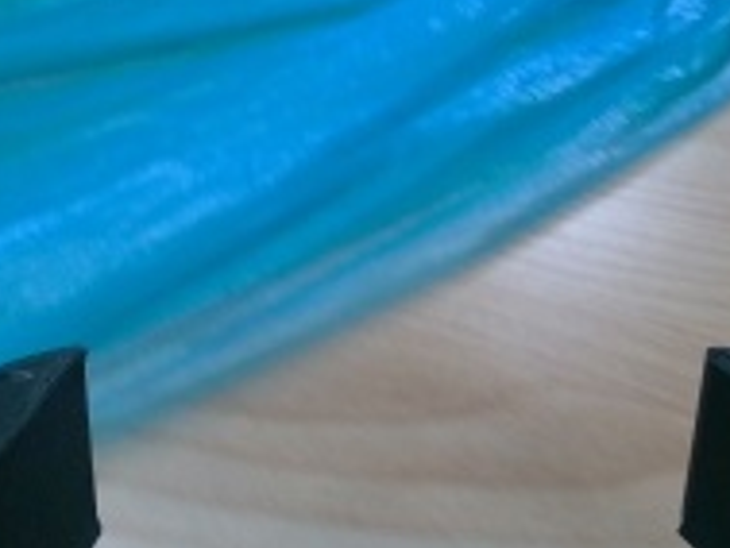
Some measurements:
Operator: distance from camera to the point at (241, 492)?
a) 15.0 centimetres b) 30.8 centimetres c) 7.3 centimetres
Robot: a)
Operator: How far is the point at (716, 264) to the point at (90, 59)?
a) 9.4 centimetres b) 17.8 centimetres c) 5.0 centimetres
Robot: b)
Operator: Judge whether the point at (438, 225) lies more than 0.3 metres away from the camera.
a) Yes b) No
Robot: b)
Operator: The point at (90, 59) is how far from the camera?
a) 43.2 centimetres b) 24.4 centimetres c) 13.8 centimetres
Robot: b)
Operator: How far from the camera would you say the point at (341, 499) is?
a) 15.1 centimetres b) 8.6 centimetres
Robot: a)
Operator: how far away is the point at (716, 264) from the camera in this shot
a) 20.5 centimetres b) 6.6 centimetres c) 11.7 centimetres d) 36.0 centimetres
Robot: a)
